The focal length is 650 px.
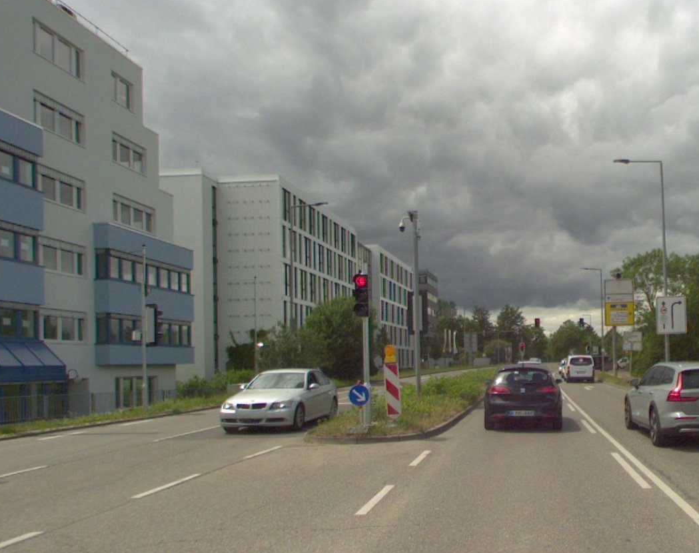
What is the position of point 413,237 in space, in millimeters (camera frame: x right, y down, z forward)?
(2216, -1232, 21261)

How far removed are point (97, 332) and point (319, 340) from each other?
510 inches

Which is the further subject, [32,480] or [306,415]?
[306,415]

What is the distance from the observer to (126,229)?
45.4 m

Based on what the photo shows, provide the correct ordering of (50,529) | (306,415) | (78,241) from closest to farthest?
1. (50,529)
2. (306,415)
3. (78,241)

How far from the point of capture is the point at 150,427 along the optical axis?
742 inches

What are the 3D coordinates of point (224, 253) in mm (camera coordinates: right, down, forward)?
(-10665, -1852, 65667)

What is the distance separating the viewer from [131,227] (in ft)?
152

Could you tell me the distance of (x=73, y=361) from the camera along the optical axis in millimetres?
39880

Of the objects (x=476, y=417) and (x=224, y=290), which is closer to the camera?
(x=476, y=417)

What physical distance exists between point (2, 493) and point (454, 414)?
9.57 m

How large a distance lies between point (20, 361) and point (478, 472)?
99.4ft

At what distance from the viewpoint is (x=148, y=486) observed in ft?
29.8

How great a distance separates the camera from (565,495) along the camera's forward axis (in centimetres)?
664

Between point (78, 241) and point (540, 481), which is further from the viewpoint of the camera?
point (78, 241)

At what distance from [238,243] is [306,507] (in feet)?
195

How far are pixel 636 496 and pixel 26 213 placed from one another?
35.6 metres

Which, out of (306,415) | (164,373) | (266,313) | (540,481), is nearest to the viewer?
(540,481)

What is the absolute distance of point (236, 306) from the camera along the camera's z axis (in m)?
64.7

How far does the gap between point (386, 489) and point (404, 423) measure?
16.7 feet

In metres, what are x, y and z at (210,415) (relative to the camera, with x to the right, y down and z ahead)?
(-4.10, 4.36, 21.72)

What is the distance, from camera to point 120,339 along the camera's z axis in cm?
4253

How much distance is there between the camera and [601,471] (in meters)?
7.91
